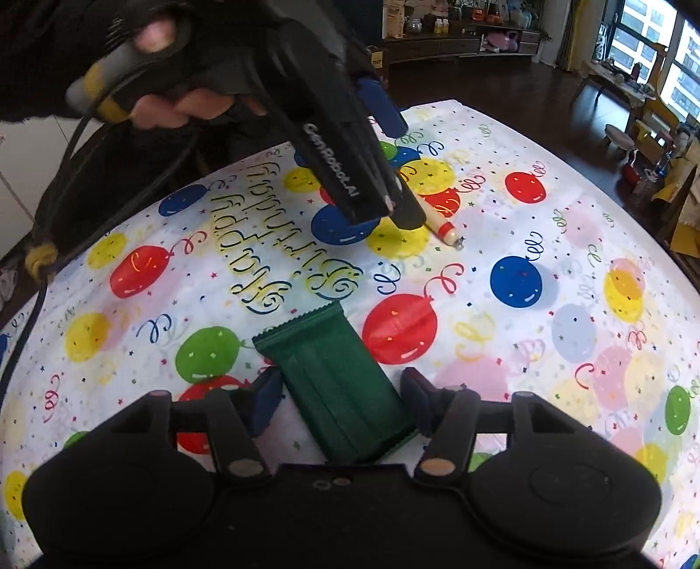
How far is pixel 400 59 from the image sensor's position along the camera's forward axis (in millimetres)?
1839

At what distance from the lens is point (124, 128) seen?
0.971 feet

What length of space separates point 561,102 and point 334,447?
3252 millimetres

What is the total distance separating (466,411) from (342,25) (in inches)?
8.08

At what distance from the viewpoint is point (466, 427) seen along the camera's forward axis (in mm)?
72

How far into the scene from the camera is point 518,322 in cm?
18.1

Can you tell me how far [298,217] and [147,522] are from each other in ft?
0.70

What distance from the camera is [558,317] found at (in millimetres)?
181

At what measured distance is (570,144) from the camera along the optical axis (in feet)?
5.32

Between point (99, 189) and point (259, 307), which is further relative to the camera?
point (99, 189)

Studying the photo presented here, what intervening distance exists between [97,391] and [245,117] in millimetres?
356

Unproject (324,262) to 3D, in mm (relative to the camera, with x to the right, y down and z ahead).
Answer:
(-12, -23, 208)

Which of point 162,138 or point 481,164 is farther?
point 162,138

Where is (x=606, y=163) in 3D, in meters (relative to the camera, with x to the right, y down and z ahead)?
(1.809, -0.928, 1.551)

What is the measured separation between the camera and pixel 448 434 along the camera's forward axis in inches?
2.73

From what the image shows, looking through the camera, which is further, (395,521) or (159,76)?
(159,76)

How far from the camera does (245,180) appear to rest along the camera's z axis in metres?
0.25
